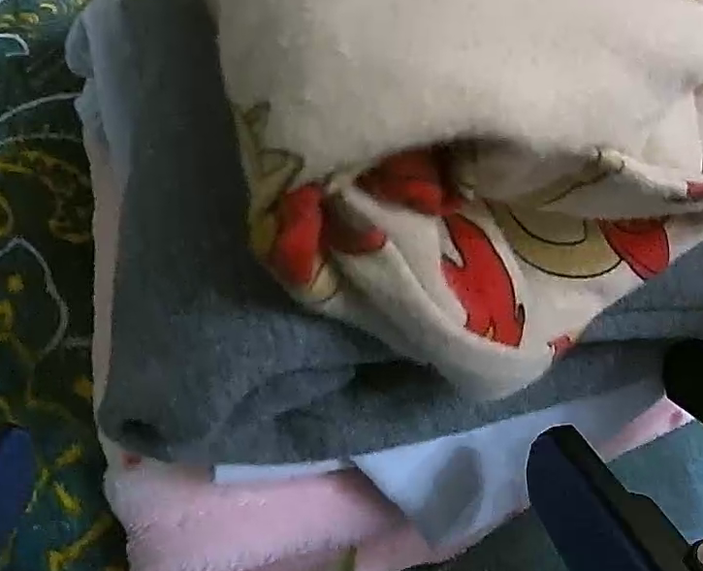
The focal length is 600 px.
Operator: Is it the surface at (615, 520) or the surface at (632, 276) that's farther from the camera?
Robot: the surface at (632, 276)
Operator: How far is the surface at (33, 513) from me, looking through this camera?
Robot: The surface at (33, 513) sits about 4.9 inches away.
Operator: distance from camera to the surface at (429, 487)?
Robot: Looks like 4.7 inches.
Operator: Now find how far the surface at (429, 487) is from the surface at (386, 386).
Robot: Estimated: 1.1 inches.
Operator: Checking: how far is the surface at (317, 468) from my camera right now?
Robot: Roughly 4.5 inches.
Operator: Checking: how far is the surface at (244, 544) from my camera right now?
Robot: That's 4.4 inches.
